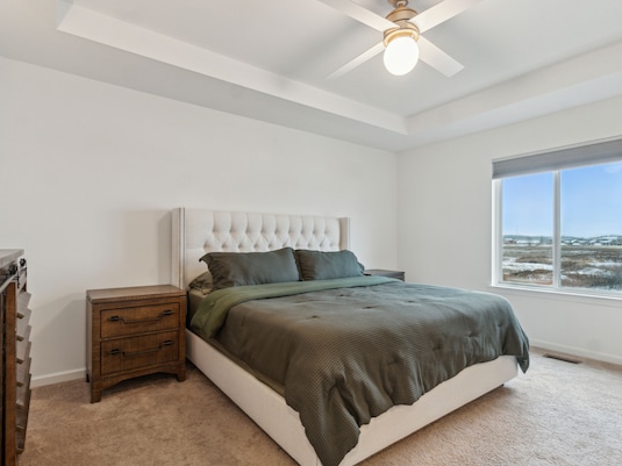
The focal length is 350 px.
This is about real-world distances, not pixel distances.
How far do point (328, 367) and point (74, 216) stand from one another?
2387 mm

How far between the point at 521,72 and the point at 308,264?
8.49ft

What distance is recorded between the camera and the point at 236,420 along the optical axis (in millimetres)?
2124

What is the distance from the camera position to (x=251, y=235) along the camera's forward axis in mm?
3547

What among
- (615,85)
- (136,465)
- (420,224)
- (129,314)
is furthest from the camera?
(420,224)

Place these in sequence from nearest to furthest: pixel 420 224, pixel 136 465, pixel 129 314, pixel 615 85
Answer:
pixel 136 465
pixel 129 314
pixel 615 85
pixel 420 224

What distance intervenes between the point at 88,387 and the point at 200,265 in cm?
123

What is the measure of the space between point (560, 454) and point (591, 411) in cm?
69

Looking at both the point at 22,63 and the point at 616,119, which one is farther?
the point at 616,119

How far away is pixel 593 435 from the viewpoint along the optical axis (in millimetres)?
2012

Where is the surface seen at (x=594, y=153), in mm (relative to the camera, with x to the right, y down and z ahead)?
(2696, -751, 3353)

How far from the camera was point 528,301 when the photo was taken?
3778mm

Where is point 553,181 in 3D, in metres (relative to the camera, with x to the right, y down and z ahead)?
(2.56, -0.54, 3.70)

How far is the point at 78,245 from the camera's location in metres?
2.73

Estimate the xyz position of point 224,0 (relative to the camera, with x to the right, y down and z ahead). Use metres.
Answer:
(-0.53, -1.44, 2.16)

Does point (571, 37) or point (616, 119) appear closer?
point (571, 37)

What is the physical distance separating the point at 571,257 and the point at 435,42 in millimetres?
2588

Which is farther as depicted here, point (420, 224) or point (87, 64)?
point (420, 224)

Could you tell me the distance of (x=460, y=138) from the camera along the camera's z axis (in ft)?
14.4

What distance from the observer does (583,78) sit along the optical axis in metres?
2.87

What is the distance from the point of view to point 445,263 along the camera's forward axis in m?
4.52

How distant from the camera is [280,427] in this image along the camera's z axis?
174 centimetres

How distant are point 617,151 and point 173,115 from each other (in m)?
4.08
